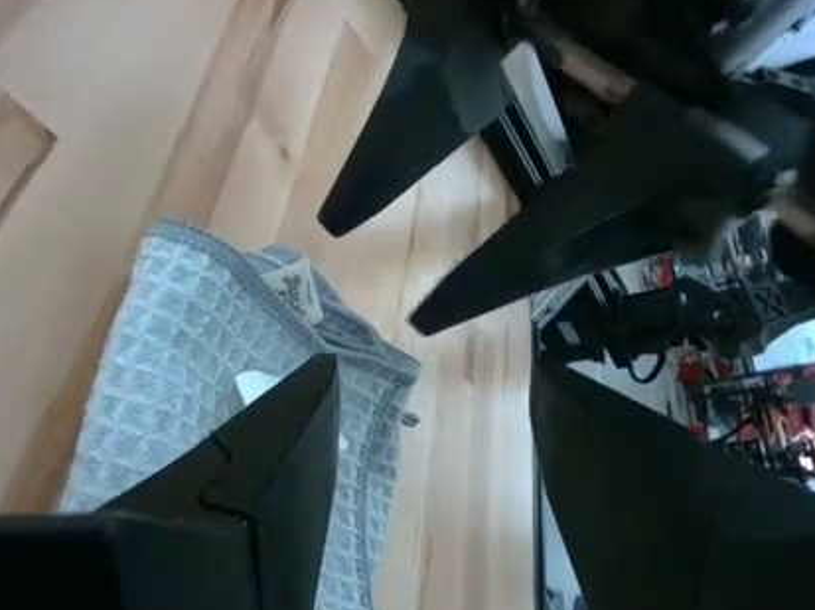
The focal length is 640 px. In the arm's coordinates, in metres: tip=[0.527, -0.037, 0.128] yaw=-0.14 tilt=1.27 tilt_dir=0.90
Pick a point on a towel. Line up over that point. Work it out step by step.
Towel: pixel (186, 385)
Spot straight below the gripper: (121, 465)
Offset right in the image ~ 0.007 m
Offset up in the image ~ 0.020 m
Image right, in the arm's axes = (cos(yaw), sin(yaw)) = (cos(-0.14), sin(-0.14)) = (0.990, -0.140)
Image up, in the arm's axes = (-sin(yaw), cos(yaw)) = (0.140, 0.990)
Move = offset right * image right + offset up * image up = 0.007 * (0.990, -0.140) + 0.020 * (0.140, 0.990) = (0.010, 0.019) m
Goal = tip + move = (0.527, -0.037) + (0.010, 0.019) = (0.537, -0.018) m
Distance to move = sqrt(0.010**2 + 0.019**2) = 0.021 m
Already lined up (within 0.02 m)? 0.021 >= 0.02, so no
